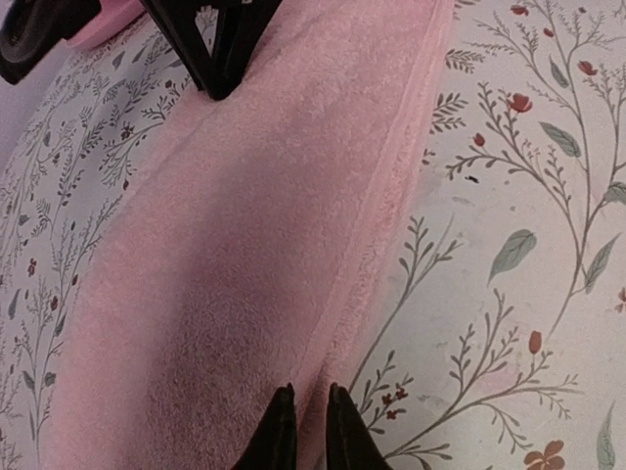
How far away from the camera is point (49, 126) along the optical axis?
0.946 feet

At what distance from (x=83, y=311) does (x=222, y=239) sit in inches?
3.66

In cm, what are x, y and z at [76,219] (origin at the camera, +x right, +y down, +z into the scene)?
(-17.2, -0.8, 20.4)

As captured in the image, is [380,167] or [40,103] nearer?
[380,167]

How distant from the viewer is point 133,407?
0.129 m

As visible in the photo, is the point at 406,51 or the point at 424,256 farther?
the point at 406,51

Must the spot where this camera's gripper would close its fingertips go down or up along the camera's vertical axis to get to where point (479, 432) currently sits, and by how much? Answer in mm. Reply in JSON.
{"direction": "down", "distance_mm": 21}

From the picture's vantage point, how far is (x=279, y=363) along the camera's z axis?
0.385ft

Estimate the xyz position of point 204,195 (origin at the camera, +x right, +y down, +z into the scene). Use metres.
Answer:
(-0.051, -0.017, 0.155)

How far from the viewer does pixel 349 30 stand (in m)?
0.162

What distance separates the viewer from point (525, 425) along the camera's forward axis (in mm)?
89

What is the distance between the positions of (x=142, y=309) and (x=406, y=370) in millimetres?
120

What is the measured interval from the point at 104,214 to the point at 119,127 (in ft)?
0.249

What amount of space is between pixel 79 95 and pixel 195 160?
0.248m

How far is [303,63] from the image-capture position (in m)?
0.163

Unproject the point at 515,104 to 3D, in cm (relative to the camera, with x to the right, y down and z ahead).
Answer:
(9.7, -5.9, 12.9)

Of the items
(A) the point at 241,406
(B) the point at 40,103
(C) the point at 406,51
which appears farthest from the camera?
(B) the point at 40,103

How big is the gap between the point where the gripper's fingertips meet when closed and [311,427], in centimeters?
2.7

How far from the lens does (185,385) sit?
126mm

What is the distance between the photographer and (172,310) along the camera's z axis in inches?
5.42

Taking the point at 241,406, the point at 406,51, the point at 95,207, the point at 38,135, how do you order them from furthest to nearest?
1. the point at 38,135
2. the point at 95,207
3. the point at 406,51
4. the point at 241,406

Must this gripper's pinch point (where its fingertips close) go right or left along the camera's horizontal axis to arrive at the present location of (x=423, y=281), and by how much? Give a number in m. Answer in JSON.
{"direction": "right", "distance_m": 0.042}

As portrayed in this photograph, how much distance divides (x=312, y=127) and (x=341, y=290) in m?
0.075

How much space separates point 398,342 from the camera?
0.115m

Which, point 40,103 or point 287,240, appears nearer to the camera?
point 287,240

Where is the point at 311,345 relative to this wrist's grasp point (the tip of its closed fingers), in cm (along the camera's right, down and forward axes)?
(0.0, -1.0, 2.4)

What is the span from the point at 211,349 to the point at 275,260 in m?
0.045
